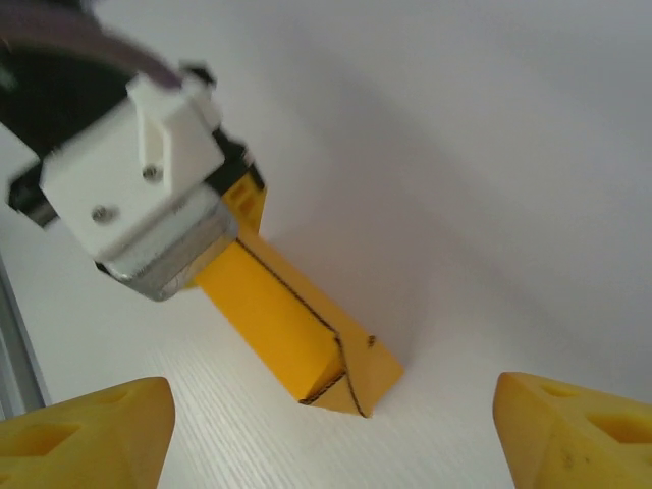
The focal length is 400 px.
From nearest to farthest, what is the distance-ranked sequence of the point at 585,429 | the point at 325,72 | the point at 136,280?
the point at 585,429, the point at 136,280, the point at 325,72

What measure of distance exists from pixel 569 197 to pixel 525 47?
0.146 meters

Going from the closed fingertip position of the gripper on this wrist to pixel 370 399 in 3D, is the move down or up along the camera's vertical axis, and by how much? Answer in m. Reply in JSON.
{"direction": "down", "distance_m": 0.057}

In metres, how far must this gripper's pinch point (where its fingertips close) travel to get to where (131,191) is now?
0.091

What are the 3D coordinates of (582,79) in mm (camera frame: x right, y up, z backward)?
(202, 130, -313)

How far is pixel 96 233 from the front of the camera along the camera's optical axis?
12.6cm

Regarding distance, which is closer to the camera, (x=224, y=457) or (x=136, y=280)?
(x=136, y=280)

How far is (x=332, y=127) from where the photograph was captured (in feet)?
1.165

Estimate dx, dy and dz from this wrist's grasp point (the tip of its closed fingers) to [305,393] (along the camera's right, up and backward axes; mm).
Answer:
(-11, -27, -73)

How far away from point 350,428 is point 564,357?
0.143 metres

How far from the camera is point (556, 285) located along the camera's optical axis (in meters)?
0.262

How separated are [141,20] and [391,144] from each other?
375mm

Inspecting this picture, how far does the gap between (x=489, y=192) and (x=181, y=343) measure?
10.40 inches

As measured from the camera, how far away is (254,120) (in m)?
0.380

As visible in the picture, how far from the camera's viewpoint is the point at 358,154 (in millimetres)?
338

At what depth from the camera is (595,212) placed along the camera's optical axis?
0.273 meters

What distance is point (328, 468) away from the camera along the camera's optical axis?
0.255m

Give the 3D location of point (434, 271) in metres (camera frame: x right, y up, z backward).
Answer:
(0.076, -0.020, -0.286)

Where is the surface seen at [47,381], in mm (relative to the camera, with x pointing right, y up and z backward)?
(-234, -115, -328)

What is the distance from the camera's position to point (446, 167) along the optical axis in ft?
1.028

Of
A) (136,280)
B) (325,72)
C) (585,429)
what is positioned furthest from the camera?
(325,72)

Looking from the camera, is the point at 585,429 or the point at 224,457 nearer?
the point at 585,429

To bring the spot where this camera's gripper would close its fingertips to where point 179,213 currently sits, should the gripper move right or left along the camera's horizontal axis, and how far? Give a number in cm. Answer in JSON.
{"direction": "left", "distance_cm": 5.0}

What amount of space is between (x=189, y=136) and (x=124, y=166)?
28mm

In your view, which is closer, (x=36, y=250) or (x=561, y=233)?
(x=561, y=233)

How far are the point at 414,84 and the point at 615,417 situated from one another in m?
0.330

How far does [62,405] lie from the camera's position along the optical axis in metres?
0.076
